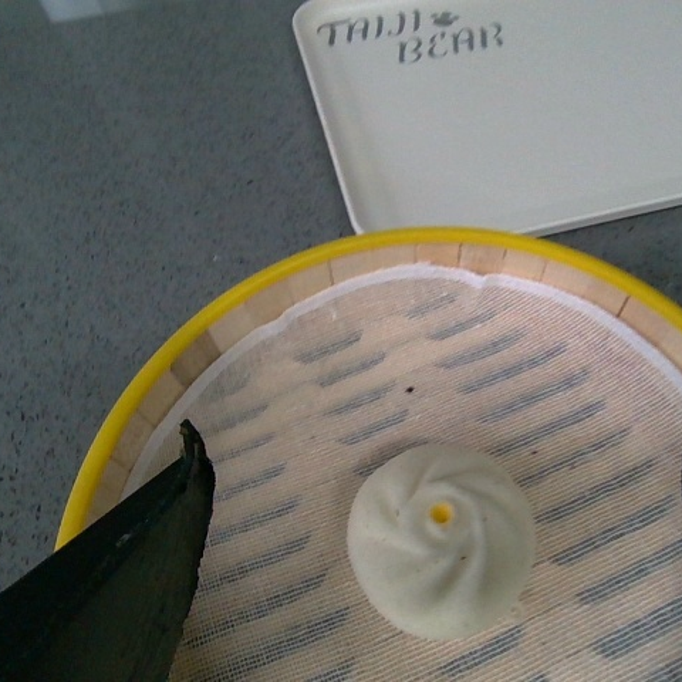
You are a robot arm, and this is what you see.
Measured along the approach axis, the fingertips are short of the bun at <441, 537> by 3.3 cm.
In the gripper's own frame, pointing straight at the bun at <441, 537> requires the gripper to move down.
